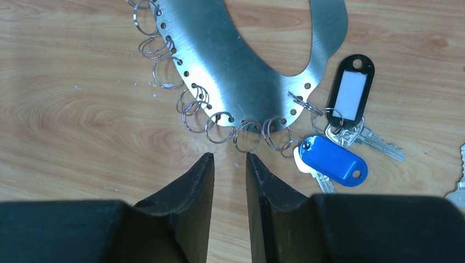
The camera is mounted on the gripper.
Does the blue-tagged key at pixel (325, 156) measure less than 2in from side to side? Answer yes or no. Yes
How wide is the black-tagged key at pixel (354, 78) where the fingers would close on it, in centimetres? About 2.2cm
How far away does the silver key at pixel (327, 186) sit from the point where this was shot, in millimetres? About 164mm
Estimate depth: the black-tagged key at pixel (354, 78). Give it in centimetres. About 14.8cm
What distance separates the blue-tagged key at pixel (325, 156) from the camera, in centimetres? About 15.7cm
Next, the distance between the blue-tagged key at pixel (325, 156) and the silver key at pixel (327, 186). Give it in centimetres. About 2.3cm
